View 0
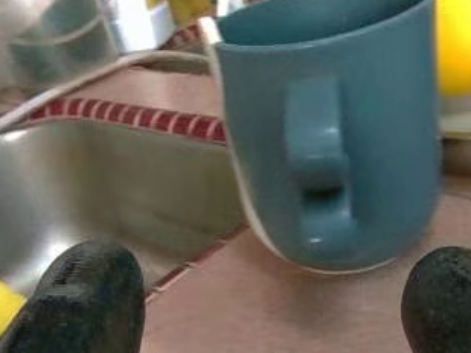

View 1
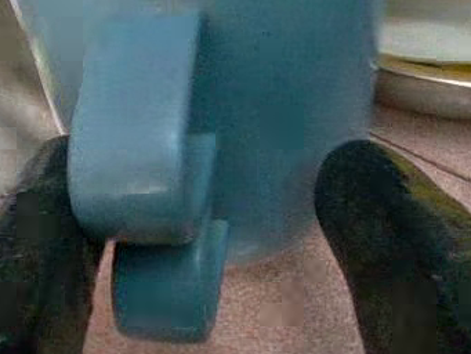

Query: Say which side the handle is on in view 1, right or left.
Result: left
